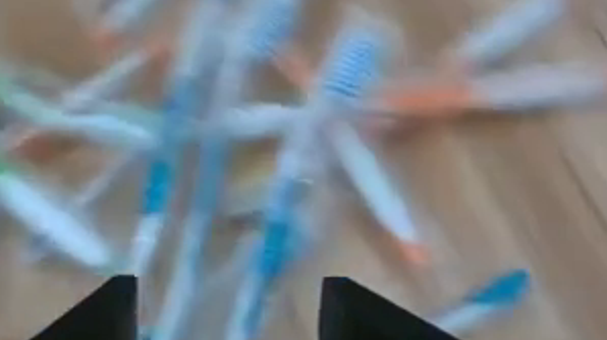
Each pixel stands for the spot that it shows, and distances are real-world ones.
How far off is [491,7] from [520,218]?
10.2cm

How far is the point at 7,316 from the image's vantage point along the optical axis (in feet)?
0.828

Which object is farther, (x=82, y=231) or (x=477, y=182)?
(x=477, y=182)

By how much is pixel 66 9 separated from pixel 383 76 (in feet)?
0.517

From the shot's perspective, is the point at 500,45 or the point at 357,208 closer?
the point at 357,208

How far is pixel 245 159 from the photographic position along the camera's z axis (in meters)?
0.269

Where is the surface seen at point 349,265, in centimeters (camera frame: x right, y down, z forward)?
(1.7, 3.8, 26.8)

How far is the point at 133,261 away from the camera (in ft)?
0.805

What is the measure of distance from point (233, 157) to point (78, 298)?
85mm

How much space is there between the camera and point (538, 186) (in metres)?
0.286

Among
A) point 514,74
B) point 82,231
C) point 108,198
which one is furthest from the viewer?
point 514,74

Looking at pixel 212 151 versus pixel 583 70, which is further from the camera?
pixel 583 70

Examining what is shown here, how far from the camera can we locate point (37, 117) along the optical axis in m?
0.258

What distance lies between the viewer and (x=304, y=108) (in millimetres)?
267

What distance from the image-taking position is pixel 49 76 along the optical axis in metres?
0.302

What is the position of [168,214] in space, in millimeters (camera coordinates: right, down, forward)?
(-52, 17, 250)

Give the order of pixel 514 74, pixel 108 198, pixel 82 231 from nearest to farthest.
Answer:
pixel 82 231
pixel 108 198
pixel 514 74

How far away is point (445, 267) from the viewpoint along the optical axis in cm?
27.0

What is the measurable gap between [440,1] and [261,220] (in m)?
0.140

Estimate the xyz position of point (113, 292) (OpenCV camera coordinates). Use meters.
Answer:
(-0.028, 0.018, 0.094)

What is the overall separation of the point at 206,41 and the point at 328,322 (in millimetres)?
202

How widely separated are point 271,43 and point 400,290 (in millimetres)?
116

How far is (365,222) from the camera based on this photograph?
27.5 centimetres
